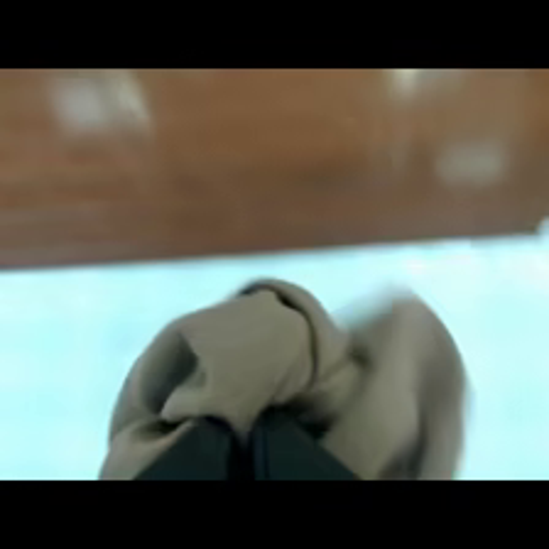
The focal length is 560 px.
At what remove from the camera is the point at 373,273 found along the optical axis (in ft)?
2.02

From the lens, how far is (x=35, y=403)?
2.001 ft

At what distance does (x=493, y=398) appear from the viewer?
539 millimetres

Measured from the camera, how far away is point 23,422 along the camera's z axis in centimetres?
60.3

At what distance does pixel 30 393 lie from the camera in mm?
616

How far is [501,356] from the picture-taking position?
55.6 cm

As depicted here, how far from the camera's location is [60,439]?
58.8cm

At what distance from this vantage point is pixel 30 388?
0.62m
